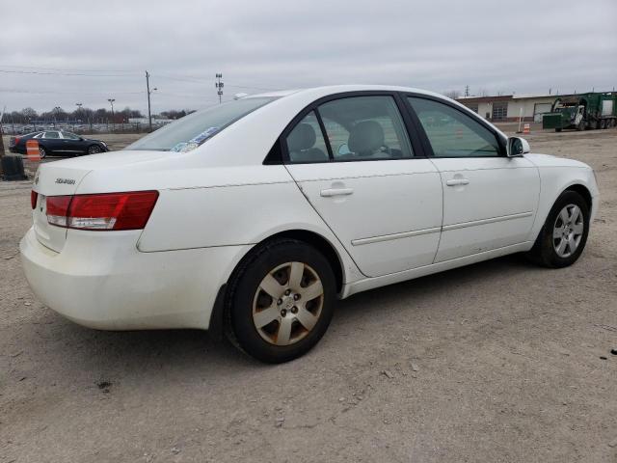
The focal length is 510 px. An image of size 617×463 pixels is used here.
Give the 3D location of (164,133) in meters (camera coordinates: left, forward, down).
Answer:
(0.97, 3.46, -0.66)

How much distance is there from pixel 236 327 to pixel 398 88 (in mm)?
2061

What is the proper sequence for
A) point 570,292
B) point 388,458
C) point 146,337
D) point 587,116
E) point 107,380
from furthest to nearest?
point 587,116, point 570,292, point 146,337, point 107,380, point 388,458

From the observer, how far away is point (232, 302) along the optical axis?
269 centimetres

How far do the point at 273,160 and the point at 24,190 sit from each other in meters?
9.98

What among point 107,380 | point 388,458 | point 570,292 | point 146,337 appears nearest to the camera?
point 388,458

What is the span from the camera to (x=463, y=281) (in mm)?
4336

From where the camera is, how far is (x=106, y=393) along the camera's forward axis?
2691 millimetres

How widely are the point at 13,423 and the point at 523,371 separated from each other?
260cm

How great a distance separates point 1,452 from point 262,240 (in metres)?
1.51

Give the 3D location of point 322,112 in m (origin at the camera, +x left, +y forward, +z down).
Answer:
(-0.09, 3.16, -0.73)

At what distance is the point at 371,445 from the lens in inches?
88.0

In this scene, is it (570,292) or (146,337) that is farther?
(570,292)

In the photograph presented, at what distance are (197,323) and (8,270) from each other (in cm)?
306

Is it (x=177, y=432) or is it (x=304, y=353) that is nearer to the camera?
(x=177, y=432)

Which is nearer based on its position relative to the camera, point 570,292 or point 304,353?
point 304,353

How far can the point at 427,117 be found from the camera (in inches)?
145

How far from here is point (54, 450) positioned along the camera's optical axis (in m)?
2.23

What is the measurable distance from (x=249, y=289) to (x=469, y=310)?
70.9 inches

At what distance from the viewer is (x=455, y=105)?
3.89 metres

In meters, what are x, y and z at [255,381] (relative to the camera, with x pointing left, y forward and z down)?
(0.28, 2.77, 0.81)

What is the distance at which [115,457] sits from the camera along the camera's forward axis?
85.8 inches

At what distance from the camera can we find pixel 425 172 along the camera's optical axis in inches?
136
